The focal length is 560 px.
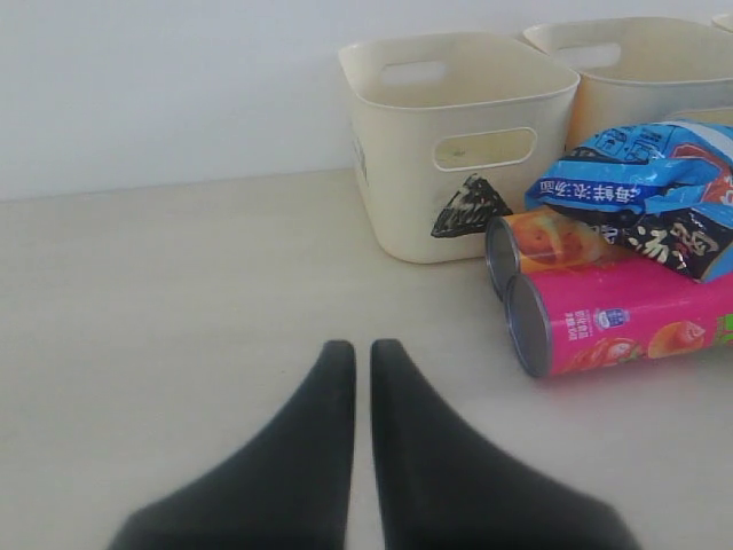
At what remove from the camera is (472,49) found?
2.017 ft

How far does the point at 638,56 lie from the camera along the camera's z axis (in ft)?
2.091

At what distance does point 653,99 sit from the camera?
0.420 metres

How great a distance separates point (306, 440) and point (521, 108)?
0.379 meters

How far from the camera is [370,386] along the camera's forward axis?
10.8cm

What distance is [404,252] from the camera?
49.0cm

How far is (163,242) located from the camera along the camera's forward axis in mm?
556

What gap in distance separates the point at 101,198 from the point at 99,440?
1.229 feet

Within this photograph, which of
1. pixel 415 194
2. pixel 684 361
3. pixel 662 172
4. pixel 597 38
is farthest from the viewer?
pixel 597 38

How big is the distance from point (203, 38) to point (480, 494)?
615mm

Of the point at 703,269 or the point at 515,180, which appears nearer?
the point at 703,269

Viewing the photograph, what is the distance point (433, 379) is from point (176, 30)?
1.468 feet

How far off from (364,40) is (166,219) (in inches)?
11.27

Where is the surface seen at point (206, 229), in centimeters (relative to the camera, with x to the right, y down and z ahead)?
(-16.0, -2.0, 57.5)

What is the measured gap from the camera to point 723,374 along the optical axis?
37.0 cm

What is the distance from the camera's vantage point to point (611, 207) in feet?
1.141

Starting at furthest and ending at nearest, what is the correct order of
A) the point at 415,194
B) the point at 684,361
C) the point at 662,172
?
1. the point at 415,194
2. the point at 684,361
3. the point at 662,172

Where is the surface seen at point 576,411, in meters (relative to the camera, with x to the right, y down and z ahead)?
(0.131, 0.100, 0.349)

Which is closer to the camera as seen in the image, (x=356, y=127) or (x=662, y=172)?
(x=662, y=172)

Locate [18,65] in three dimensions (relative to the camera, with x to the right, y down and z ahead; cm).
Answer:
(-35.6, -18.9, 58.8)

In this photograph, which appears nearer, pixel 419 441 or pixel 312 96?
pixel 419 441

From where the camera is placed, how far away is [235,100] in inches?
24.92

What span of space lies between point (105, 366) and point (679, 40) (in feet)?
2.063
